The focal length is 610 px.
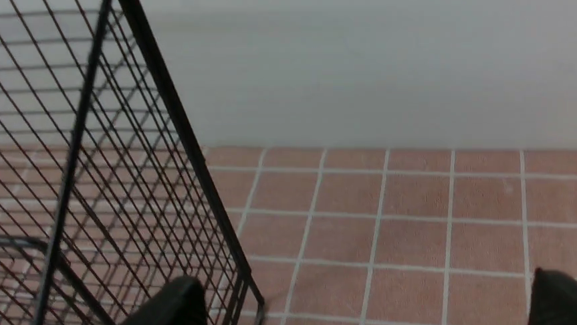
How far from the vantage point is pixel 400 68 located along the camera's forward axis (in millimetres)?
402

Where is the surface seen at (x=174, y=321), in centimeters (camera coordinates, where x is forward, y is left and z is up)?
(10.1, 1.8, -2.6)

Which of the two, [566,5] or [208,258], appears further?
[208,258]

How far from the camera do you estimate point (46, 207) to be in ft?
1.568

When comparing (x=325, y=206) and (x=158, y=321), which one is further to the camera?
(x=325, y=206)

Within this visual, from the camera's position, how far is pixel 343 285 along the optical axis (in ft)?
1.274

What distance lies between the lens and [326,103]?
0.441 metres

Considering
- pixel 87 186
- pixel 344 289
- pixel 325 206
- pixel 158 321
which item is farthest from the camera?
pixel 87 186

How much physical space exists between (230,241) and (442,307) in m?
0.138

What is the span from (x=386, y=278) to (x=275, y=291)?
0.072 meters

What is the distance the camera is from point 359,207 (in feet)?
1.406

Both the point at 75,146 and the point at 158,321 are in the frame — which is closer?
the point at 158,321

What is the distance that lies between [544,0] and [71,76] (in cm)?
33.0

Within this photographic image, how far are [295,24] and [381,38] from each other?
0.056 metres

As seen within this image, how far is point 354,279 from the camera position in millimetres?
390

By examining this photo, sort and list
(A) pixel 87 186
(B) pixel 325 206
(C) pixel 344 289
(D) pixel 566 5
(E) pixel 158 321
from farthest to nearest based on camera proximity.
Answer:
(A) pixel 87 186 → (B) pixel 325 206 → (C) pixel 344 289 → (D) pixel 566 5 → (E) pixel 158 321

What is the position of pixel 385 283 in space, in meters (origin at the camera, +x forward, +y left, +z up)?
(0.383, -0.062, -0.078)

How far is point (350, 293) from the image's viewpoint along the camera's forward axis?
1.258 ft

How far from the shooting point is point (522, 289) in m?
0.362

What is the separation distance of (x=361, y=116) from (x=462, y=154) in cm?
8.1

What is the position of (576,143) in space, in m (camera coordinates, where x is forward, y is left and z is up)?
(0.423, -0.208, 0.014)

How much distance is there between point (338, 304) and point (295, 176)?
11.5cm

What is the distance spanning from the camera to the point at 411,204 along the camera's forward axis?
42.2 cm
